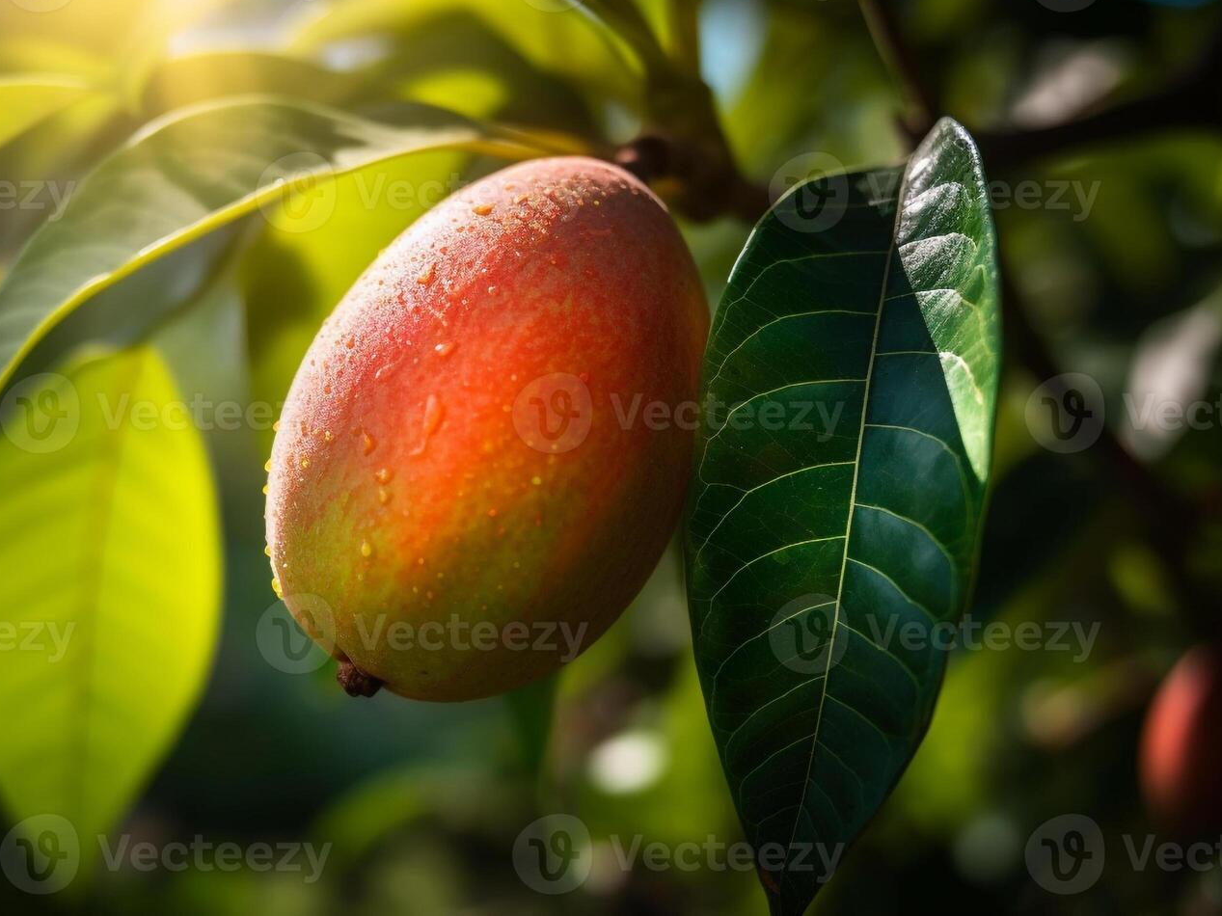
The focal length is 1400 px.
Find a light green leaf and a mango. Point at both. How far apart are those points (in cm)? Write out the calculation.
Light green leaf: at (187, 208), depth ≈ 27.9 cm
Mango: at (491, 437), depth ≈ 24.3 cm
Gap across the image ≈ 7.6 cm
Depth gap = 27.9 - 24.3 = 3.6 cm
Distance = sqrt(gap across the image^2 + depth gap^2) = sqrt(7.6^2 + 3.6^2) = 8.4 cm
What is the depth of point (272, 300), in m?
0.404
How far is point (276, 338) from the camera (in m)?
0.406
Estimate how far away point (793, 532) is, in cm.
23.4
